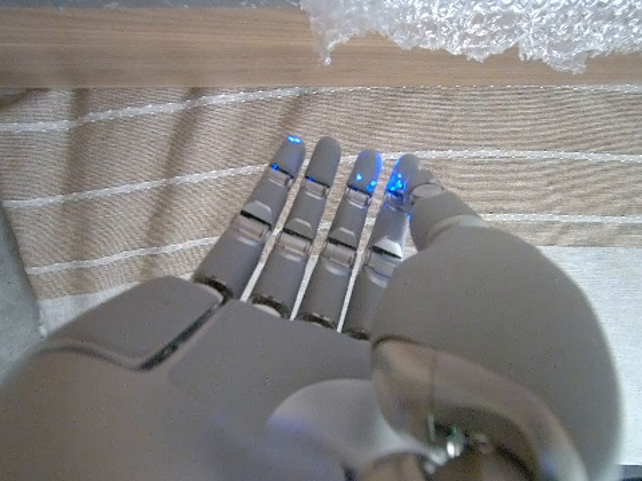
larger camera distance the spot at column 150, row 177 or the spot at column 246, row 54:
The spot at column 150, row 177
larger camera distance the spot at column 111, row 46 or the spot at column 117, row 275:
The spot at column 117, row 275
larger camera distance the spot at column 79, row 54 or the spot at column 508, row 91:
The spot at column 508, row 91
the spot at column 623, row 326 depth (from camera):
61.5 centimeters
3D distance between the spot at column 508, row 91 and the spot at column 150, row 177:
63.2 centimeters
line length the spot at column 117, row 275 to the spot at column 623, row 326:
105.8 centimeters
